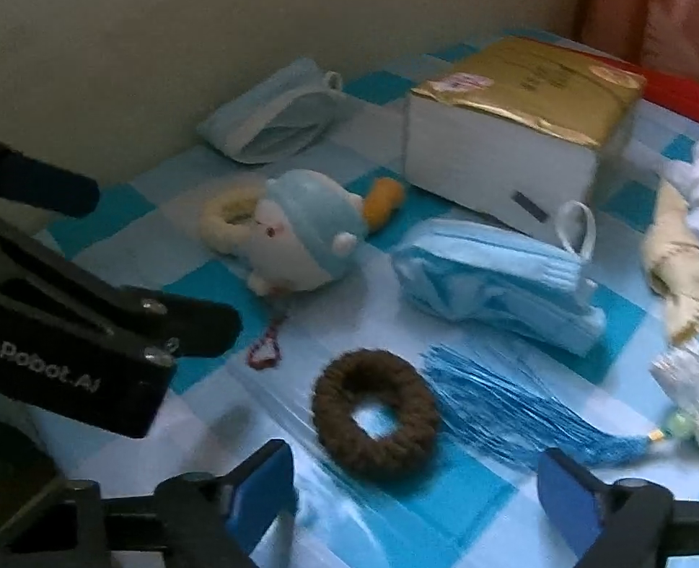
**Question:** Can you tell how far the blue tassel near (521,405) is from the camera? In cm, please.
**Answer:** 17.8

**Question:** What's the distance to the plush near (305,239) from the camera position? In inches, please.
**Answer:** 7.7

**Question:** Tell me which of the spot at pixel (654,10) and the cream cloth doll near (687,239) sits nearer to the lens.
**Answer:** cream cloth doll near (687,239)

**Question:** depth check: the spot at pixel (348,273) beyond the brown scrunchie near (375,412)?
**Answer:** yes

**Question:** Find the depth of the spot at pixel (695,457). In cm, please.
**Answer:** 15.8

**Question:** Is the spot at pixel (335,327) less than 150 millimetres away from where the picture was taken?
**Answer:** no

